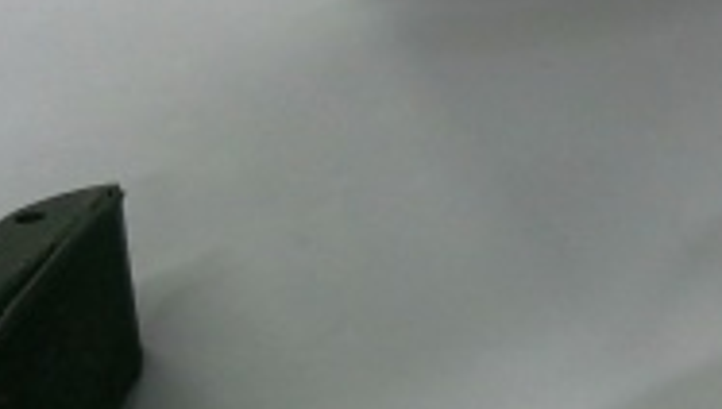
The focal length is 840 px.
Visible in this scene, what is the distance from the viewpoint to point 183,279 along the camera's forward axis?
106mm

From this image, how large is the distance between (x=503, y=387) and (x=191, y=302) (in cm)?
3.9

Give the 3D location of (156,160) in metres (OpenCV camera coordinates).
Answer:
(-0.027, -0.006, 0.114)

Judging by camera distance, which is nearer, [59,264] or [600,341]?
[59,264]

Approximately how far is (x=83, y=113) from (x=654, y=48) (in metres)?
0.08

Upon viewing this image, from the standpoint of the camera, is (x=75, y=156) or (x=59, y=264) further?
(x=75, y=156)

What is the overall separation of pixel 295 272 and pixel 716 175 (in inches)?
2.24

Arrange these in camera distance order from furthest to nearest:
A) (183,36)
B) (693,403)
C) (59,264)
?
(183,36)
(693,403)
(59,264)

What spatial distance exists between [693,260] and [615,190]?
1.3 cm

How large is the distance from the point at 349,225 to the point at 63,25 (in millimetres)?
54

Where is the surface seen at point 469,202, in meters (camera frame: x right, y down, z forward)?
(0.014, 0.000, 0.109)

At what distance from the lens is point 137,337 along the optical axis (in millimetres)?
101

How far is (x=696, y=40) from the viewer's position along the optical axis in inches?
4.67

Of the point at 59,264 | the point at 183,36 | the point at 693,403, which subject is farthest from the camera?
the point at 183,36

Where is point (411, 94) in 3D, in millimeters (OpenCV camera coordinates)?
(7, -15, 117)

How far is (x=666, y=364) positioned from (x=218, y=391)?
0.173ft

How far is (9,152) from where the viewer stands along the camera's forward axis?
0.379 feet

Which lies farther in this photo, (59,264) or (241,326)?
(241,326)

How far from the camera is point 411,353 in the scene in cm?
10.0

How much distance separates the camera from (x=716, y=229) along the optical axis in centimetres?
10.5

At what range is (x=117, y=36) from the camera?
12.4 cm

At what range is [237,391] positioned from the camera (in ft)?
0.33

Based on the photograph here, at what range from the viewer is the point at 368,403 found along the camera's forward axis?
0.10m
